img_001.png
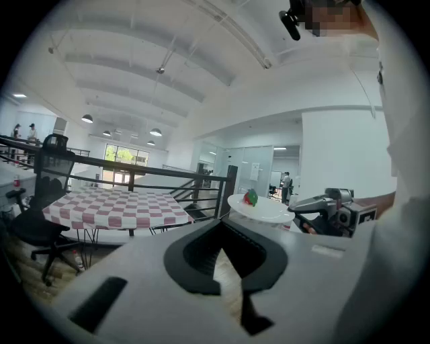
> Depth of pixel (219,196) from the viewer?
2.01m from the camera.
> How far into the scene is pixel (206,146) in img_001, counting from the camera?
That's 5.08m.
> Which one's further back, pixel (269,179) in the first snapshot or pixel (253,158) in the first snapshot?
Pixel (253,158) in the first snapshot is farther.
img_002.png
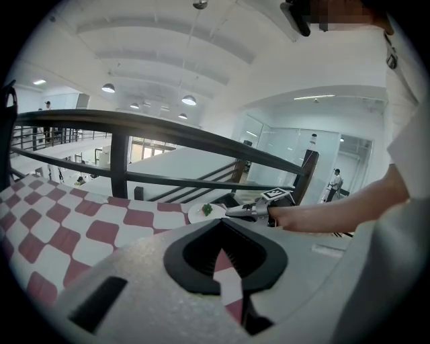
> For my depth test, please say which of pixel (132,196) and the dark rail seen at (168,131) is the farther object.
The farther one is pixel (132,196).
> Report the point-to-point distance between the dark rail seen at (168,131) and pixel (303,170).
About 1.36m apart.
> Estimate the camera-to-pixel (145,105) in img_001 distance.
Roughly 3.81m.
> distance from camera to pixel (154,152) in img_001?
It's about 6.49m away.
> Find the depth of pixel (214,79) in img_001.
The camera is 2.50m from pixel (214,79) in img_001.
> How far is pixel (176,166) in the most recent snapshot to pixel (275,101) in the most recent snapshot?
About 2.46m, straight-line.
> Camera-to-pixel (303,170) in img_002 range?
Pixel (303,170) in img_002 sits about 0.98m away.
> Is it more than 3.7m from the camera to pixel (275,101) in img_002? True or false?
False
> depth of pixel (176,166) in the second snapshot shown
Close to 1.88m.
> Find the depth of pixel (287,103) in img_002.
About 2.88m from the camera.
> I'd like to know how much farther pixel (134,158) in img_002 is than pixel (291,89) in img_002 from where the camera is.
4.75m, approximately.
